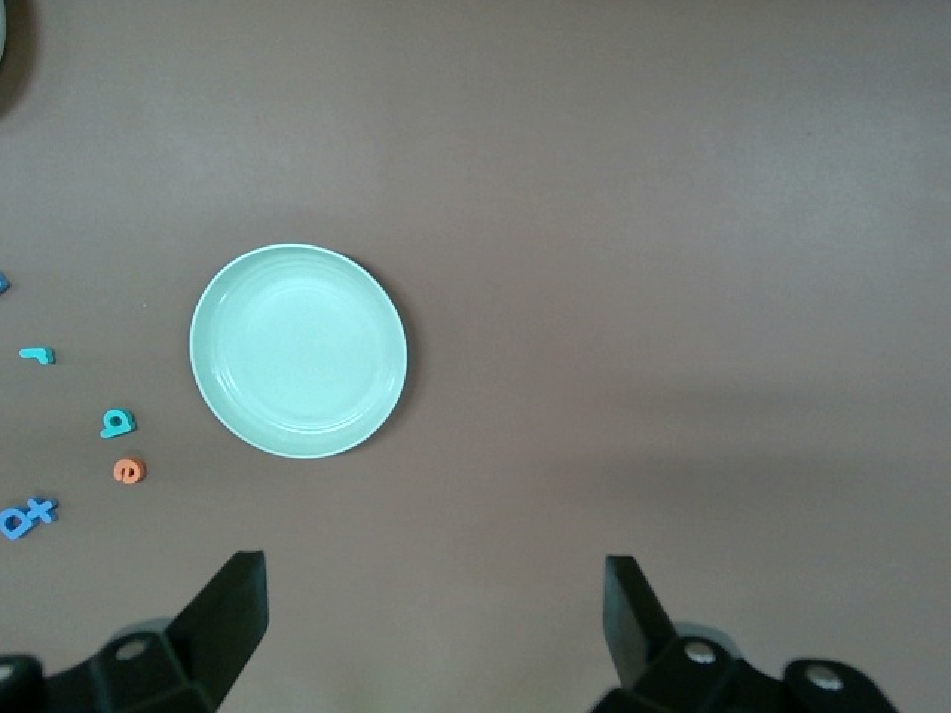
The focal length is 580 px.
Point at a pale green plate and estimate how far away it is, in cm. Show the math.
Location: (299, 337)
Edge pixels: (190, 350), (406, 350)
Apparent size = 406 - 190 = 216 px
Real size ≈ 19.8 cm
Depth = focal length × real size / apparent size = 580 × 19.8 / 216 = 53.2 cm
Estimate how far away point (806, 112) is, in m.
0.502
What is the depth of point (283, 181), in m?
0.519
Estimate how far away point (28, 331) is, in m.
0.548
